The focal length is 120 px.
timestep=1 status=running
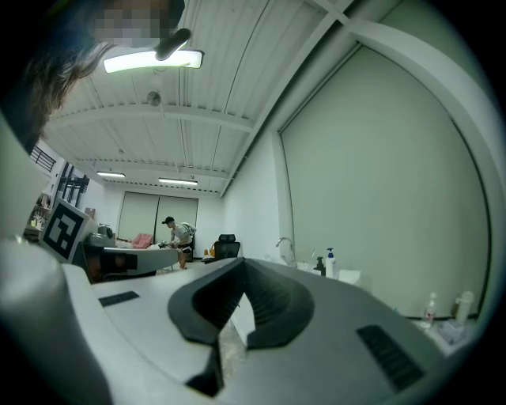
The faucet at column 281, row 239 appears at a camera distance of 0.9 m.
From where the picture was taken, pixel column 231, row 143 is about 2.3 m away.
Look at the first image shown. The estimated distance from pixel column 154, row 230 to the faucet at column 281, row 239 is 5.1 m.
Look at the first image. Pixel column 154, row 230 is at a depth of 3.9 m.
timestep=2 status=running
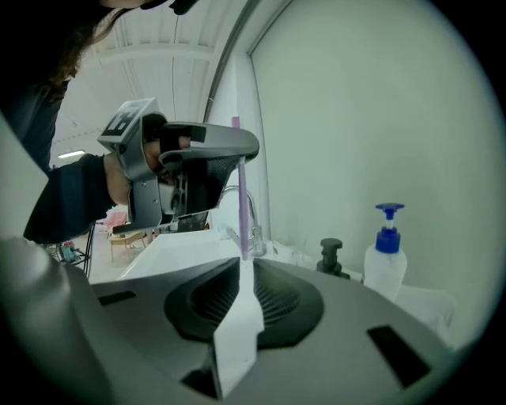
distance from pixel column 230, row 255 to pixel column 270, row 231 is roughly 0.3 m
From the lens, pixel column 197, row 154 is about 0.1 m away.
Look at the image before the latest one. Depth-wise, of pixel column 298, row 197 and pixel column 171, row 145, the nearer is pixel column 298, row 197.
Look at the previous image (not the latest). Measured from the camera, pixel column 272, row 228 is 1.3 m away.
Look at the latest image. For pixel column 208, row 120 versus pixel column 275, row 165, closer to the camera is pixel column 275, row 165.
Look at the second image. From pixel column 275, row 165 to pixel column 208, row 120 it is 2.2 m.
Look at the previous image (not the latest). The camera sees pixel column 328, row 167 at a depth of 0.9 m.
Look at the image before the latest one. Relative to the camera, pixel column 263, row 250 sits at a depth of 1.5 m.
